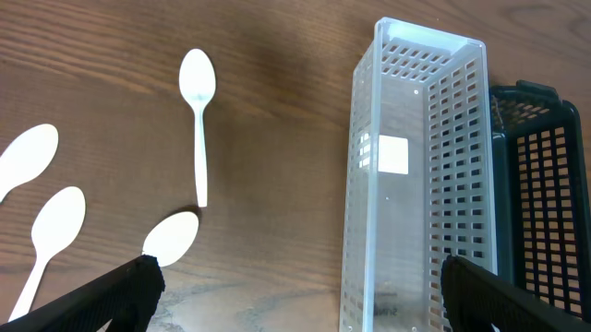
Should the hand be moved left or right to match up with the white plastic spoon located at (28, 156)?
Should be left.
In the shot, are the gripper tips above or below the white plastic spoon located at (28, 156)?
In the shot, the gripper tips are below the white plastic spoon located at (28, 156).
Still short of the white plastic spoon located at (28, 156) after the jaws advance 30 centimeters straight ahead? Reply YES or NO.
NO
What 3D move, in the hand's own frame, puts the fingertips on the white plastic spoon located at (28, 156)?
Move the gripper 25.6 centimeters left, 4.3 centimeters down and 18.6 centimeters forward.
